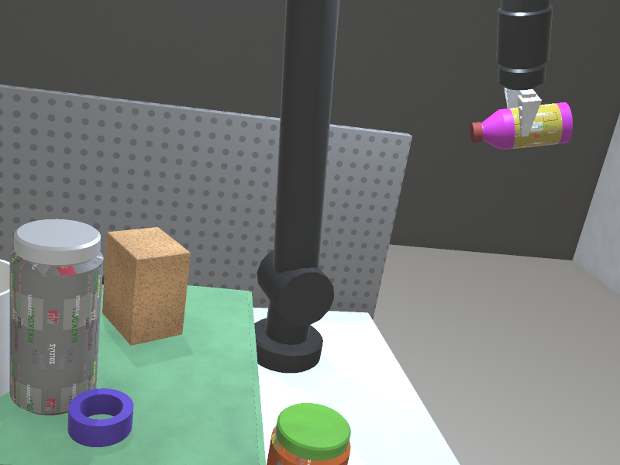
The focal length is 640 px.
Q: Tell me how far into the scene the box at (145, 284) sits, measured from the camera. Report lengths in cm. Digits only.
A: 60.3
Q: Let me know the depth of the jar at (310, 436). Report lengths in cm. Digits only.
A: 60.6
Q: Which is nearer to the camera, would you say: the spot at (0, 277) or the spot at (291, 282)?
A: spot at (0, 277)
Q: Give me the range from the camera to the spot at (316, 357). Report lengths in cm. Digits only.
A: 93.3
